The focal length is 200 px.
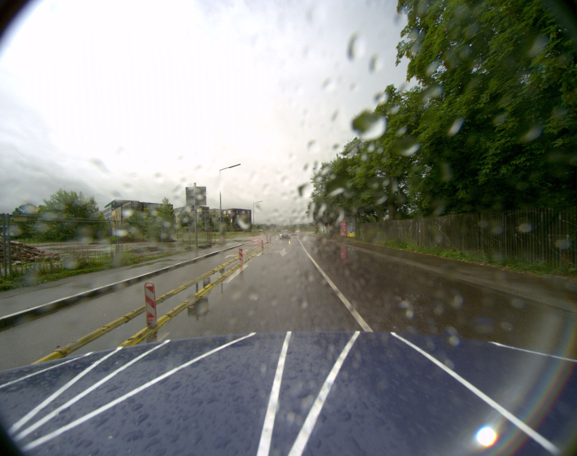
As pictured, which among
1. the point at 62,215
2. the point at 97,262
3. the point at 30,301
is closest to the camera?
the point at 30,301

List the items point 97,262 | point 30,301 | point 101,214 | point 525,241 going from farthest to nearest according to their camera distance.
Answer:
point 101,214 → point 97,262 → point 525,241 → point 30,301

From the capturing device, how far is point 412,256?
1057cm

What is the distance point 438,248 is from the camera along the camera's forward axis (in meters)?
10.6

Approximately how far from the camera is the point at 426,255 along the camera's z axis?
34.1 ft

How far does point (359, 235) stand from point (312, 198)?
13178 millimetres

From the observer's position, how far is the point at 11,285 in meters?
5.58

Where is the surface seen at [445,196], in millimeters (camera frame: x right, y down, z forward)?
(5758, -1228, 7483)

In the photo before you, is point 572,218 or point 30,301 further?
point 572,218

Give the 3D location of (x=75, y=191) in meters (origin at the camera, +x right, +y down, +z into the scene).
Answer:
(-36.24, -6.48, 34.26)

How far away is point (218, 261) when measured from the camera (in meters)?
11.5

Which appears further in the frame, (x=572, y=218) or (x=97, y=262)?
(x=97, y=262)

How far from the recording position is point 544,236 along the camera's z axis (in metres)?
6.16

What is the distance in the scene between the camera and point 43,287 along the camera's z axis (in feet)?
19.5

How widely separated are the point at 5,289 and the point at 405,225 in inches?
688

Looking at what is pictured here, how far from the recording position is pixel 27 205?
35.7m

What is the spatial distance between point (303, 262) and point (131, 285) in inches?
262

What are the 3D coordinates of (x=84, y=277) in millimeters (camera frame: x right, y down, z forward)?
(-7320, 1685, 7240)

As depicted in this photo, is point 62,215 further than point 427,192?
Yes

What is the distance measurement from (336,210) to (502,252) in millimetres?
17451

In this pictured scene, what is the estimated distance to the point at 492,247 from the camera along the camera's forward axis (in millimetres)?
7638

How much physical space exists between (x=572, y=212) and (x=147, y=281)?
1315cm

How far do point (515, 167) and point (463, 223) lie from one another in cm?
520
